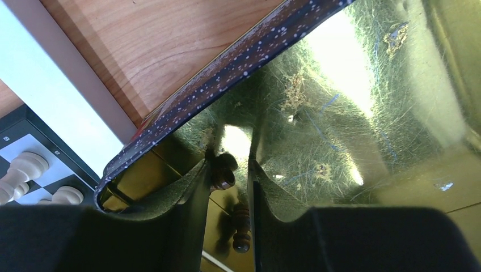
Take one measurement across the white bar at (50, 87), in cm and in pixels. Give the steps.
Actual size ~ 3.4 cm
Edges: (28, 105), (85, 61)
Apparent size = sqrt((85 - 28)**2 + (105 - 61)**2) = 72 px
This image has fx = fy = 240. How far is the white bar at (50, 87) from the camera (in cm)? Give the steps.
Distance = focal length * actual size / apparent size = 240 * 3.4 / 72 = 11.3 cm
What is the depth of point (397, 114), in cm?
13.0
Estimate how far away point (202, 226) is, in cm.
11.0
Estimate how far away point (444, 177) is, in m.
0.150
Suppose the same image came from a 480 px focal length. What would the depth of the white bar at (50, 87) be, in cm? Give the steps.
Distance = focal length * actual size / apparent size = 480 * 3.4 / 72 = 22.7 cm
